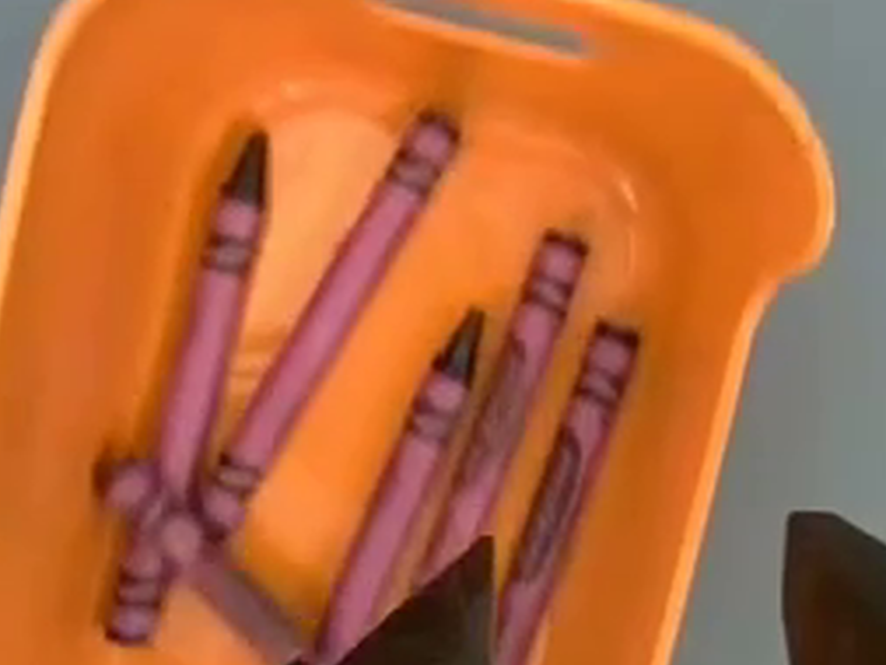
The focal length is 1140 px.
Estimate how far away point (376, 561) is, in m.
0.199
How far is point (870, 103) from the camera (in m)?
0.210
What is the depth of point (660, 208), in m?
0.196
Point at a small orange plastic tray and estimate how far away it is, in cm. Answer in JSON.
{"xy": [299, 22], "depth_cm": 16.8}
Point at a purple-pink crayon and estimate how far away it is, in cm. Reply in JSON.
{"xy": [236, 218], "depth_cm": 18.8}
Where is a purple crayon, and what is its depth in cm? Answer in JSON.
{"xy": [414, 460], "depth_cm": 19.8}
